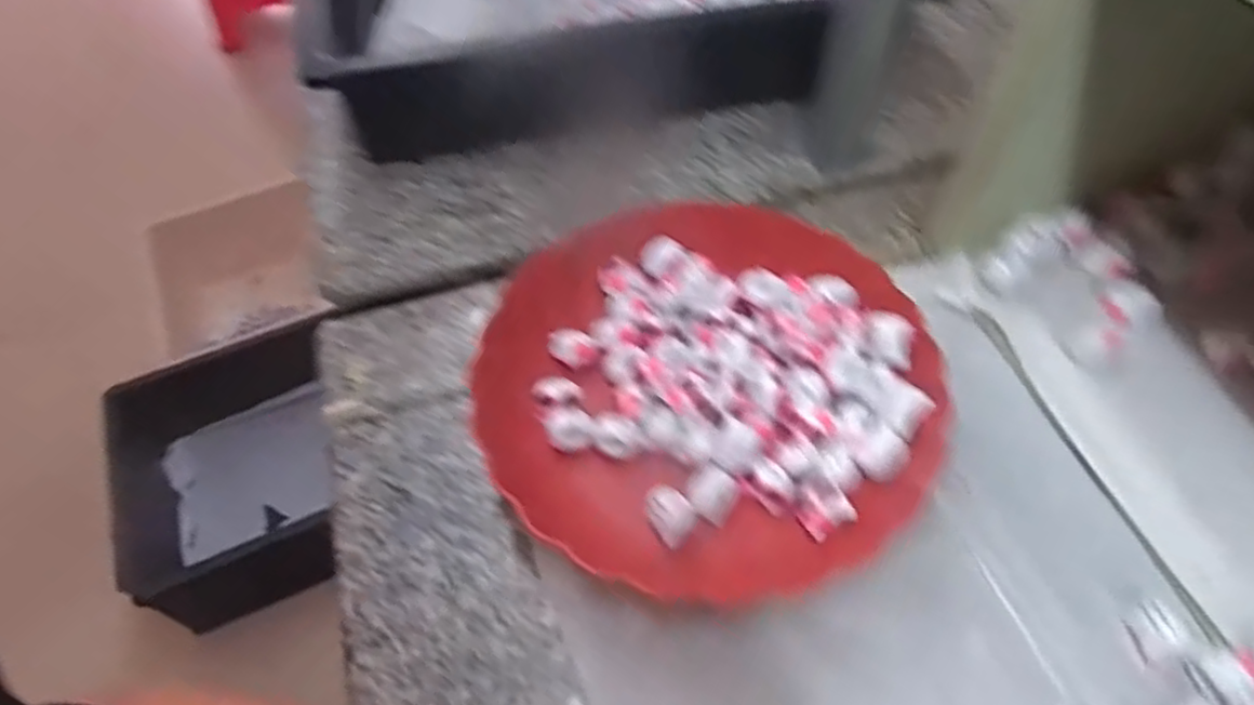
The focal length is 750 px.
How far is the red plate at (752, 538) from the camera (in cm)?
42.0
